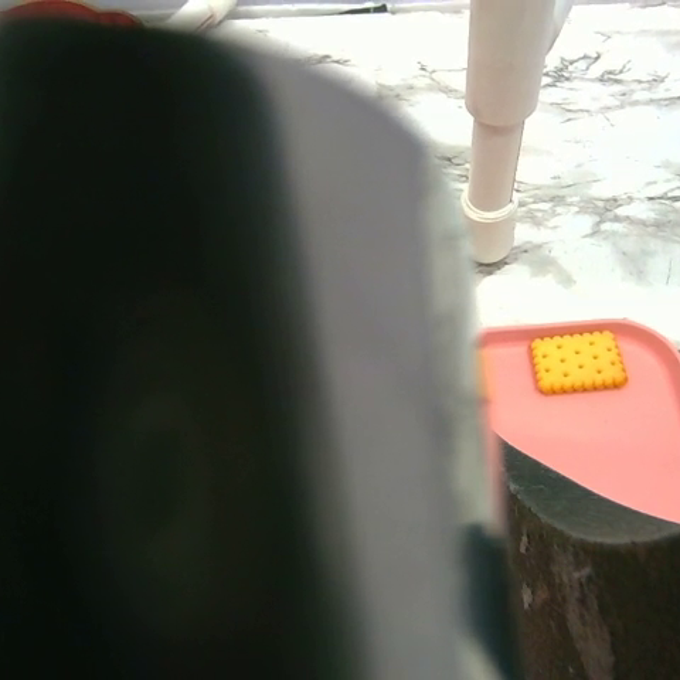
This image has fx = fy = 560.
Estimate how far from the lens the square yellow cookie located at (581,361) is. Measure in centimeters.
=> Roughly 30.3 cm.
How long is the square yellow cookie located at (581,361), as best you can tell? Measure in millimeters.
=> Approximately 46 mm.
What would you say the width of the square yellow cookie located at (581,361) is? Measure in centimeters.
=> It's about 3.2 cm across.
